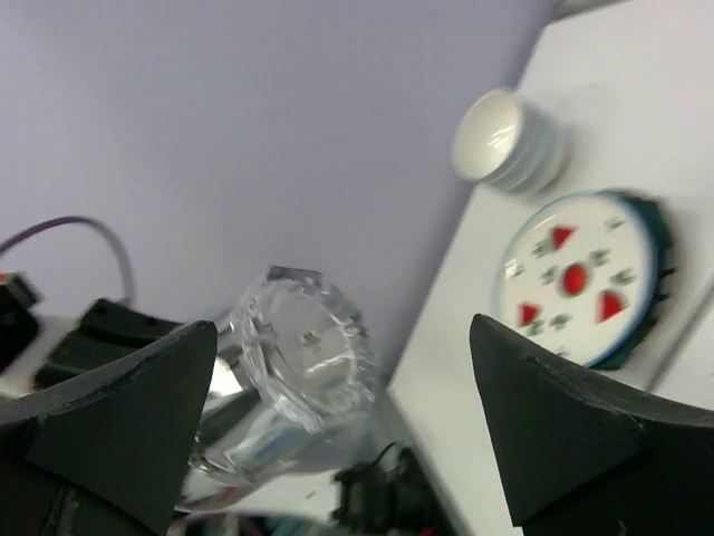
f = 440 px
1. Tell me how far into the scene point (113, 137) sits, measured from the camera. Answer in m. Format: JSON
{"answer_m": 0.638}
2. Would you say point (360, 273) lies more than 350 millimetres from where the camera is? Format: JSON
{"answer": true}
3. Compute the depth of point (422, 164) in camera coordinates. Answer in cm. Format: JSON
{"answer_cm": 75.7}
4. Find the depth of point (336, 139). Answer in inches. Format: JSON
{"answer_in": 28.0}
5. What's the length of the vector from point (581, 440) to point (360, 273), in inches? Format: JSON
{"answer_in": 28.7}
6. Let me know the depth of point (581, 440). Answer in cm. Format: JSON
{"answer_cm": 7.6}
